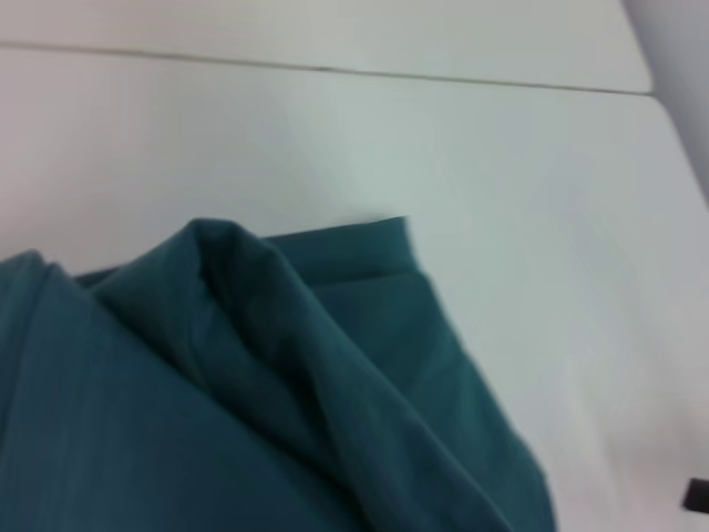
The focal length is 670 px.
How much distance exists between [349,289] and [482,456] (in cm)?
13.0

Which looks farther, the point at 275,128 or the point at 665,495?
the point at 665,495

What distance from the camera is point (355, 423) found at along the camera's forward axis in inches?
13.15

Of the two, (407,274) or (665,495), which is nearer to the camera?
(407,274)

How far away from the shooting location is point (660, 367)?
56.8 centimetres

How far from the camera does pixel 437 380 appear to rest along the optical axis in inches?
16.27

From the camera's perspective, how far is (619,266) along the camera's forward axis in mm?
584

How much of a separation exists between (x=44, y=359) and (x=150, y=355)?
0.152 feet

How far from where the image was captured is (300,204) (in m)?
0.409

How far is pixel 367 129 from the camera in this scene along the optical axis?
0.464 m

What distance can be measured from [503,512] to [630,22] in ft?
1.953

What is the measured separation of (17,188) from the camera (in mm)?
318

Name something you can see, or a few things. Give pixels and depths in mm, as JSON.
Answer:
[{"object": "shirt", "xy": [223, 388], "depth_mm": 332}]

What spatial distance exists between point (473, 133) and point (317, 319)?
10.06 inches

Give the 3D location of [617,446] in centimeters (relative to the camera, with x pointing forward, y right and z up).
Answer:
(50.3, 19.9, -12.9)

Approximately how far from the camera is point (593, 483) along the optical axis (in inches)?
18.66

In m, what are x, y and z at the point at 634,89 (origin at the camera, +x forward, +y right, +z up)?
(0.711, 0.299, 0.190)

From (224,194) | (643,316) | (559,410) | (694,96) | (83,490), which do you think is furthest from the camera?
(694,96)
